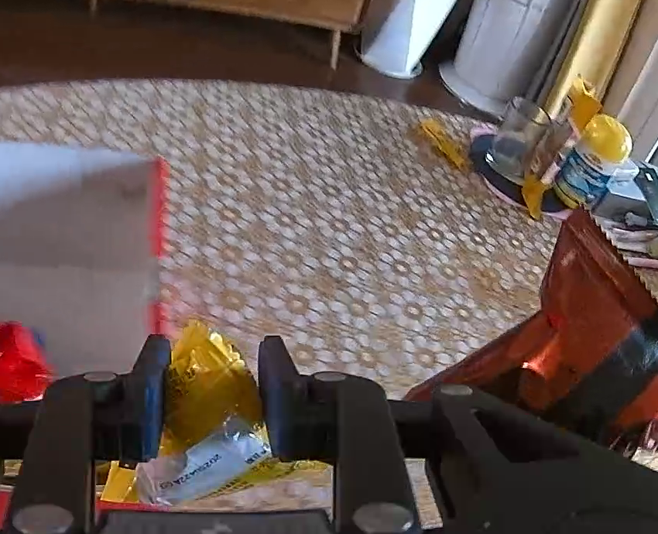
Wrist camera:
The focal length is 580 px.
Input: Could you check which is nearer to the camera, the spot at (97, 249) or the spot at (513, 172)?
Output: The spot at (97, 249)
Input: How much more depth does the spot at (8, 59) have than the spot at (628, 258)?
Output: 72.6 cm
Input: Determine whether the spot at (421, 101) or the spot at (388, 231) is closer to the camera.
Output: The spot at (388, 231)
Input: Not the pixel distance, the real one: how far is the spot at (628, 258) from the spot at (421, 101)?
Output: 127.7 cm
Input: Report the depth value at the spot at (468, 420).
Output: 9.1 cm
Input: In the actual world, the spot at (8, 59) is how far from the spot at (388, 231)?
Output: 134.2 cm
